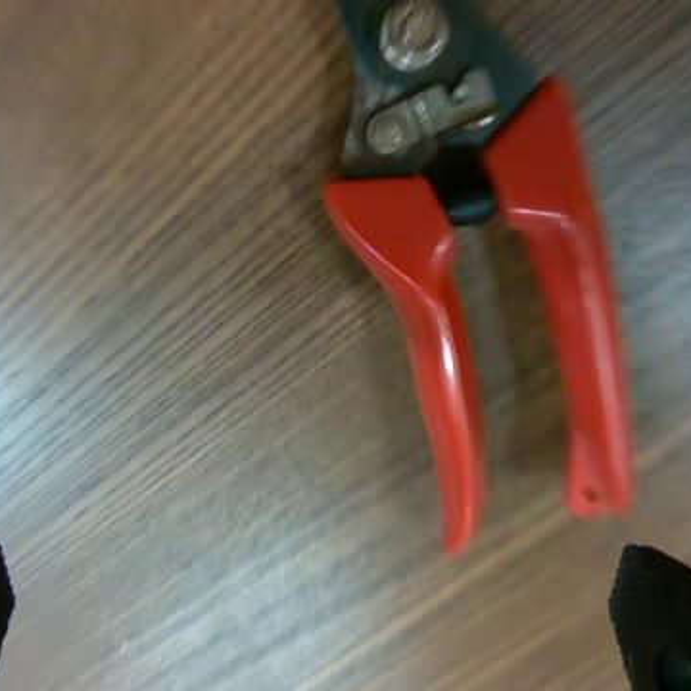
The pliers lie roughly 8.6 cm from the fingertips.
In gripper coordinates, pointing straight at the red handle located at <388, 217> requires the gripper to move up.
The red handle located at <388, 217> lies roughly 7.1 cm from the fingertips.
